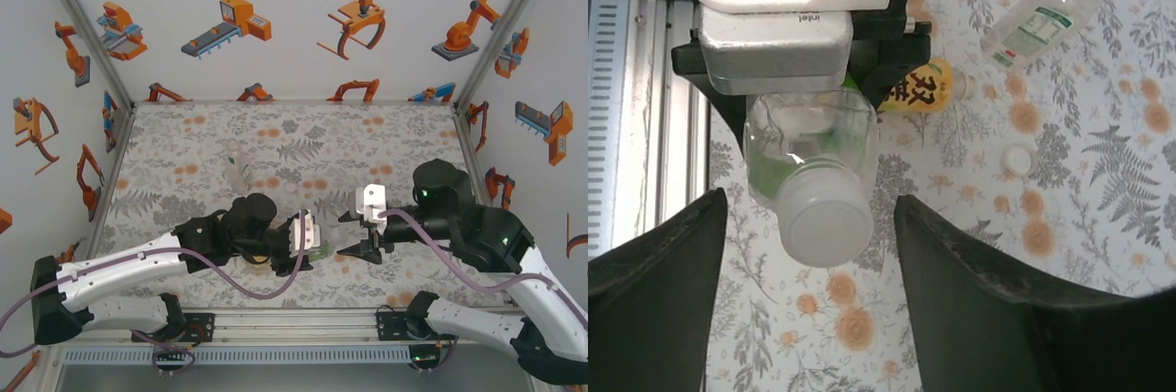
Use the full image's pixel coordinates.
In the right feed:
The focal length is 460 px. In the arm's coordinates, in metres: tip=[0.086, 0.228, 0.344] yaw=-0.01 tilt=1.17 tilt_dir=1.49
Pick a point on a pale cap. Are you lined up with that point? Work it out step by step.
Pale cap: at (825, 230)
Spot straight below the gripper: (810, 203)
Error right in the picture ≈ 0.005 m
Error up in the picture ≈ -0.009 m
Picture right, in the arm's axes = (cos(yaw), sin(yaw)) = (cos(-0.01), sin(-0.01)) = (1.000, -0.010)
Picture up, in the arm's axes = (-sin(yaw), cos(yaw)) = (0.010, 1.000)
Move = error right · picture right + error up · picture up = 0.005 · (1.000, -0.010) + (-0.009) · (0.010, 1.000) = (0.005, -0.009) m
Target = tip + move = (0.086, 0.228) + (0.005, -0.009) = (0.091, 0.219) m
Length of the move = √(0.005² + (-0.009)²) = 0.010 m
Lined up (within 0.02 m)? 0.010 < 0.02, so yes
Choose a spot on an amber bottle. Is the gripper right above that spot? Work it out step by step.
Amber bottle: at (925, 87)
Spot straight below the gripper: (810, 203)
Error right in the picture ≈ 0.168 m
Error up in the picture ≈ 0.176 m
Picture right, in the arm's axes = (cos(yaw), sin(yaw)) = (cos(-0.01), sin(-0.01)) = (1.000, -0.010)
Picture up, in the arm's axes = (-sin(yaw), cos(yaw)) = (0.010, 1.000)
Move = error right · picture right + error up · picture up = 0.168 · (1.000, -0.010) + 0.176 · (0.010, 1.000) = (0.170, 0.174) m
Target = tip + move = (0.086, 0.228) + (0.170, 0.174) = (0.256, 0.402) m
Length of the move = √(0.170² + 0.174²) = 0.243 m
Lined up (within 0.02 m)? 0.243 ≥ 0.02, so no
